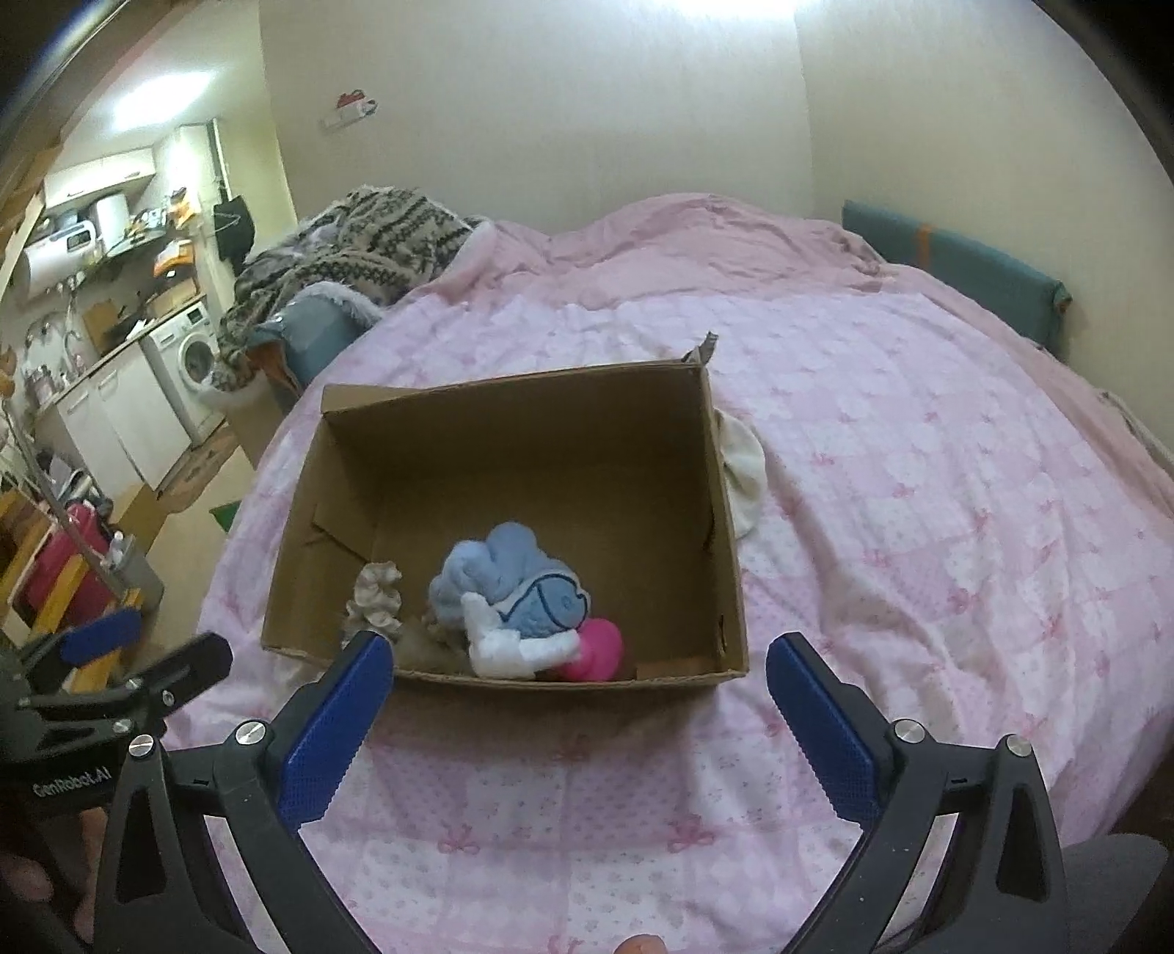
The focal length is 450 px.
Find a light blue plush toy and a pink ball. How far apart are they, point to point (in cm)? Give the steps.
Light blue plush toy: at (540, 597), depth ~ 26.9 cm
Pink ball: at (601, 643), depth ~ 27.2 cm
Gap across the image ~ 4.8 cm
Depth gap = 27.2 - 26.9 = 0.3 cm
Total distance = sqrt(gap across the image**2 + depth gap**2) = sqrt(4.8**2 + 0.3**2) = 4.8 cm
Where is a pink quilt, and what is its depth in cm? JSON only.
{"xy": [968, 555], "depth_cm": 27.6}
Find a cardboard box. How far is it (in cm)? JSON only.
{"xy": [605, 459], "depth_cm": 35.7}
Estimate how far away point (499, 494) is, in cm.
36.8
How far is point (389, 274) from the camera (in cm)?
73.1
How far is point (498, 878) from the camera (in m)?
0.18
